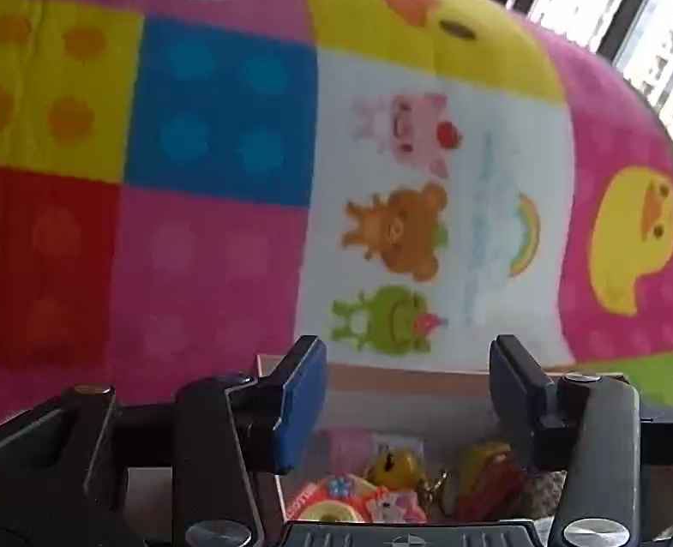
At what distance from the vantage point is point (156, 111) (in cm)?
29.7

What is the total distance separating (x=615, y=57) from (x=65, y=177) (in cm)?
259.6

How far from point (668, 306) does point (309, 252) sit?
328 millimetres

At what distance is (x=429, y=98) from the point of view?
14.61 inches

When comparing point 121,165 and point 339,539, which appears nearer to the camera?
point 339,539

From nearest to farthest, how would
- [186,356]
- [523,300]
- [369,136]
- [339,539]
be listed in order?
[339,539]
[186,356]
[369,136]
[523,300]

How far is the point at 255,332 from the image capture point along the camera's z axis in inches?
12.89

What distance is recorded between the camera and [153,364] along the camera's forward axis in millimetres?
297

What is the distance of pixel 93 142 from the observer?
283 mm

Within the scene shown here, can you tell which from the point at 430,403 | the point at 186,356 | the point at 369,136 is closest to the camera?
the point at 430,403

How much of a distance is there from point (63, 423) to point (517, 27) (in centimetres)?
46.8

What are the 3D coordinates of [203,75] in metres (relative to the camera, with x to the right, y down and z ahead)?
(-0.069, -0.098, 0.310)

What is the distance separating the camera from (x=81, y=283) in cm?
28.3

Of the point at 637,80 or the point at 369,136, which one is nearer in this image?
the point at 369,136

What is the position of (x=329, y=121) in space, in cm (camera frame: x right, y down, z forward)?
(-0.4, -8.2, 33.9)

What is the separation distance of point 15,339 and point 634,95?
486 millimetres

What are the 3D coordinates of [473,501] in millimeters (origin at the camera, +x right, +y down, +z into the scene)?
(50, 88, 232)

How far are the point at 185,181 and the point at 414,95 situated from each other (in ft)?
0.486

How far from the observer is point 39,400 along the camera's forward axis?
259 mm

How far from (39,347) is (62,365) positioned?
1.3 centimetres

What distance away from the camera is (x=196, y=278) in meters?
0.310

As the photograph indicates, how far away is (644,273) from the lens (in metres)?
0.477

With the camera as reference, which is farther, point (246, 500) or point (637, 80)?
point (637, 80)
